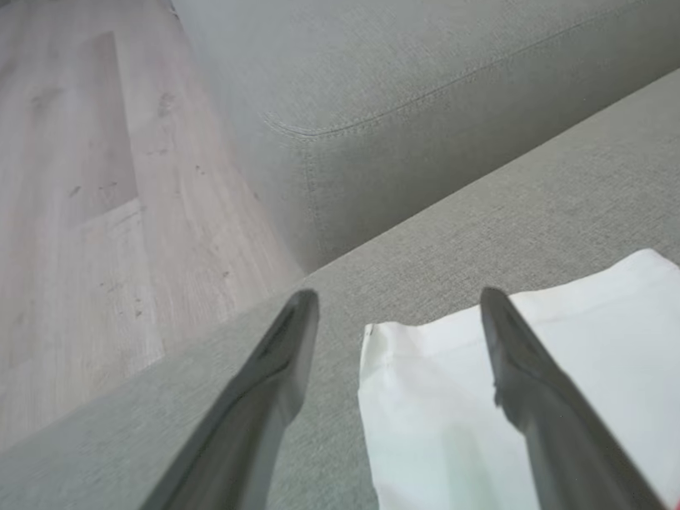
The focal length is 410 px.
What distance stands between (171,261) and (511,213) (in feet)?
2.389

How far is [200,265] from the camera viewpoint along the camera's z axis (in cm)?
78.1

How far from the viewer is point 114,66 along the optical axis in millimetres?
1506

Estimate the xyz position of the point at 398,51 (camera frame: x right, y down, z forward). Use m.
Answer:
(0.054, -0.187, 0.372)

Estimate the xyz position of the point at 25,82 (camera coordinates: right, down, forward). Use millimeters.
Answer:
(-1153, -637, 1631)

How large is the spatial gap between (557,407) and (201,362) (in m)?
0.182

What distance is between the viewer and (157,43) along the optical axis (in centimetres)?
153.3

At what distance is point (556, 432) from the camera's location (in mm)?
63

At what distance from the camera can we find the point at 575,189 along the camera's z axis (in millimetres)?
198

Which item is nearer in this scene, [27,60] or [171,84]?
[171,84]

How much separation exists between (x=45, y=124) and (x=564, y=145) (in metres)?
1.544

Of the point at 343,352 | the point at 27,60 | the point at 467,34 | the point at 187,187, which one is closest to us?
the point at 343,352

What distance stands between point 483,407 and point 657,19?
1.549 ft

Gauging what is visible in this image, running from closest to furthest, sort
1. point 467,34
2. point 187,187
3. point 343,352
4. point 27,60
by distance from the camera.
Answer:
point 343,352
point 467,34
point 187,187
point 27,60

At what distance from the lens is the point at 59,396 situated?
0.683 meters

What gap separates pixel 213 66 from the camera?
547mm

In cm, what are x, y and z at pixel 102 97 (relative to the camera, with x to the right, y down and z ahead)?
(-72.7, -48.6, 135.8)

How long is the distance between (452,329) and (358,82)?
0.275m

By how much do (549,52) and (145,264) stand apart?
2.482 ft

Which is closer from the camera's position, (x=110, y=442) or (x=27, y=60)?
(x=110, y=442)

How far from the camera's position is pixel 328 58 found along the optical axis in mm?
390

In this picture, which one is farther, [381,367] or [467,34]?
[467,34]

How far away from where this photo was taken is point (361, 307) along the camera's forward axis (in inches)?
7.61
